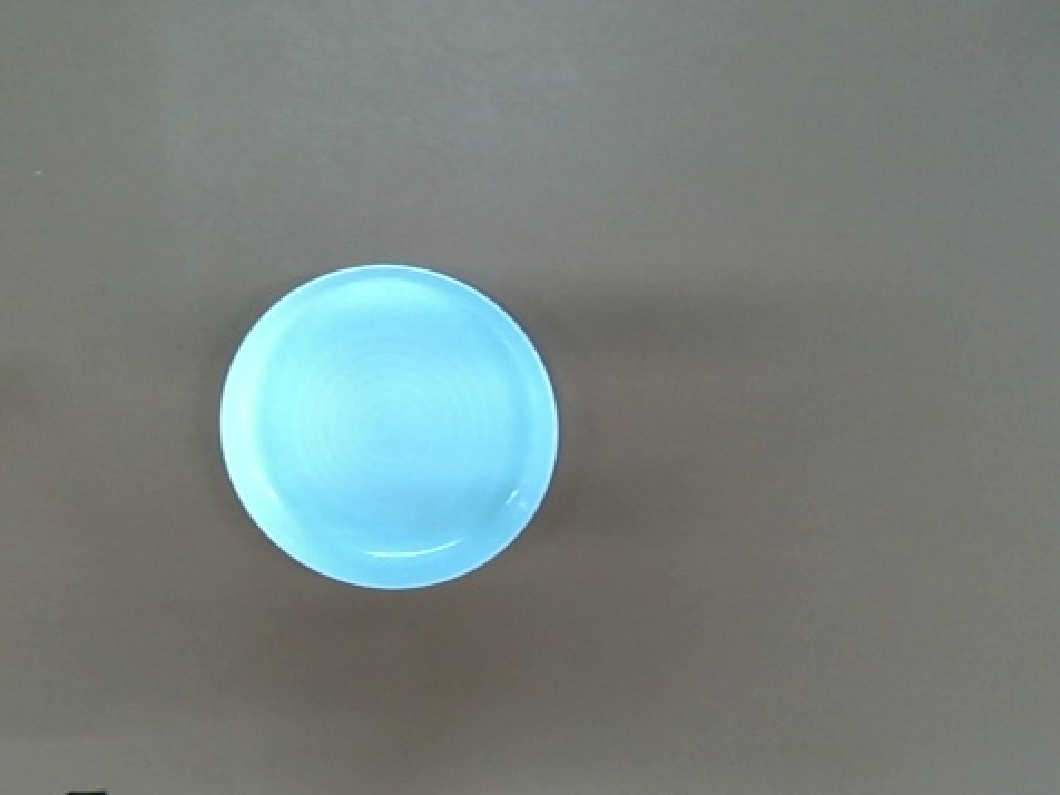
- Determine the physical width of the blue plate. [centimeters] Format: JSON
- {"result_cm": 18.3}
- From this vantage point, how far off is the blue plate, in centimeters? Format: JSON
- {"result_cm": 47.8}
